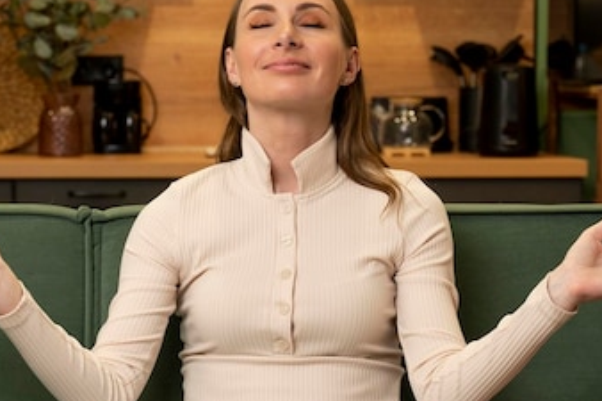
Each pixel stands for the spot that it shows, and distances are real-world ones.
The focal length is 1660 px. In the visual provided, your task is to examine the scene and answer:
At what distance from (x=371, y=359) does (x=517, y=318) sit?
0.77 ft

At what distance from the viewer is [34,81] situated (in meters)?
5.03

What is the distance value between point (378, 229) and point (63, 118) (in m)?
2.68

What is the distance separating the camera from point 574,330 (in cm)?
232

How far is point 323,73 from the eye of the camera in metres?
2.39

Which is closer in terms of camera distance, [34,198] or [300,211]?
[300,211]

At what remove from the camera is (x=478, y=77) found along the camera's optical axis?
16.9 ft

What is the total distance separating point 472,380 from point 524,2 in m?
3.27

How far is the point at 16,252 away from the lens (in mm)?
2280

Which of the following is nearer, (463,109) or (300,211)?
(300,211)

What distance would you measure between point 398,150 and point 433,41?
1.78ft

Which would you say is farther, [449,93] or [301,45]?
[449,93]

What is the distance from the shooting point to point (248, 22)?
2.43 meters

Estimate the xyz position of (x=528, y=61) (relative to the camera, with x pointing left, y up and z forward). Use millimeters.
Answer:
(-709, 434, 5240)

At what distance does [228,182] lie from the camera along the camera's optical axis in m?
2.36

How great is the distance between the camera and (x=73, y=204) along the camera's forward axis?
182 inches

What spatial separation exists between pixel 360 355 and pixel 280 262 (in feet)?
0.54

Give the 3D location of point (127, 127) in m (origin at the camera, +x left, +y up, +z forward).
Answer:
(0.52, 0.22, 4.94)

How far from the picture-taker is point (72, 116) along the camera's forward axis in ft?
15.9

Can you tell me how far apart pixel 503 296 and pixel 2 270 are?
0.71 meters

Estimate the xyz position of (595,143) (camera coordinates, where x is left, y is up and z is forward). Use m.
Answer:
(-0.92, 0.18, 5.24)
